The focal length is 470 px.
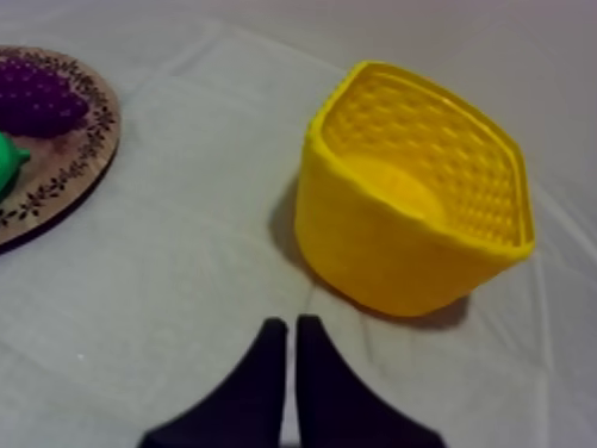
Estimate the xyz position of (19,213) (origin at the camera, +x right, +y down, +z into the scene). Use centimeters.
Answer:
(-19.9, -0.7, 28.8)

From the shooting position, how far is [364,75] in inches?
15.60

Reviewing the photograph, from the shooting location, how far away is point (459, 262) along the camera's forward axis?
27.9 centimetres

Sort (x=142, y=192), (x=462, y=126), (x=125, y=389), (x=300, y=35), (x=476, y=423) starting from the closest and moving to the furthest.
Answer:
1. (x=125, y=389)
2. (x=476, y=423)
3. (x=142, y=192)
4. (x=462, y=126)
5. (x=300, y=35)

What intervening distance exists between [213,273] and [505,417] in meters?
0.249

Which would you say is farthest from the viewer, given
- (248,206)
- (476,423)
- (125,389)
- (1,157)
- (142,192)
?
(248,206)

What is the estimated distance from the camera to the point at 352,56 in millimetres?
610

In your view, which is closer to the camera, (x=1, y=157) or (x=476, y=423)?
(x=1, y=157)

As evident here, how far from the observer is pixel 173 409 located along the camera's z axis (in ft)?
0.814

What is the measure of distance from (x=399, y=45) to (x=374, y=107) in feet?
0.677

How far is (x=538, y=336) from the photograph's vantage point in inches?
15.07

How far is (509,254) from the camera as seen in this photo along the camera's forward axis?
0.897ft

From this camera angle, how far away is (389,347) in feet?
1.075

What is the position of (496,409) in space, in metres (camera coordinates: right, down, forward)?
(0.152, 0.144, 0.314)

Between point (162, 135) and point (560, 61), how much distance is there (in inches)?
20.70

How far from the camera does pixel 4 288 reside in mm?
257

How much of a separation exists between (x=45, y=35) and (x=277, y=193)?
358 millimetres

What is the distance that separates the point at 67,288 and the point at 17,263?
0.140 ft

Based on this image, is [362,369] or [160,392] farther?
[362,369]

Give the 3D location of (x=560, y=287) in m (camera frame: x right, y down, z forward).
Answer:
(0.286, 0.070, 0.445)

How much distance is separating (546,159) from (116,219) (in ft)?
1.947

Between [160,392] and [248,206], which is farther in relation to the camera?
[248,206]

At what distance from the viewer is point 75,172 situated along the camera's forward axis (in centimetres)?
33.1
